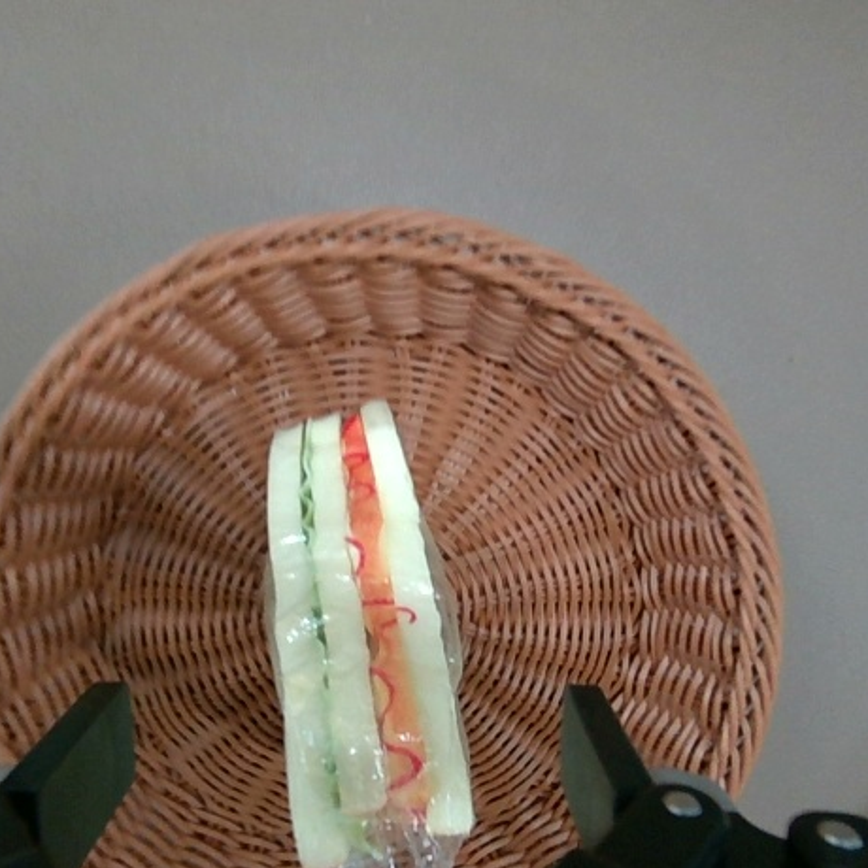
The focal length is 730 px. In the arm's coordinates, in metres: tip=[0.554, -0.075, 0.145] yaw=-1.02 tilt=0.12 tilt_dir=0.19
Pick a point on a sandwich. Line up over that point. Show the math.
Sandwich: at (365, 623)
Where the gripper would land: (356, 640)
Gap right in the image ≈ 0.002 m
Gap up in the image ≈ 0.003 m
Image right, in the arm's axes = (cos(yaw), sin(yaw)) = (cos(-1.02), sin(-1.02)) = (0.523, -0.852)
Image up, in the arm's axes = (-sin(yaw), cos(yaw)) = (0.852, 0.523)
Move = gap right × image right + gap up × image up = 0.002 × (0.523, -0.852) + 0.003 × (0.852, 0.523) = (0.004, 0.000) m
Target = tip + move = (0.554, -0.075) + (0.004, 0.000) = (0.558, -0.075) m
Distance to move = √(0.004² + 0.000²) = 0.004 m
Lined up before the move (within 0.02 m)? 0.004 < 0.02, so yes
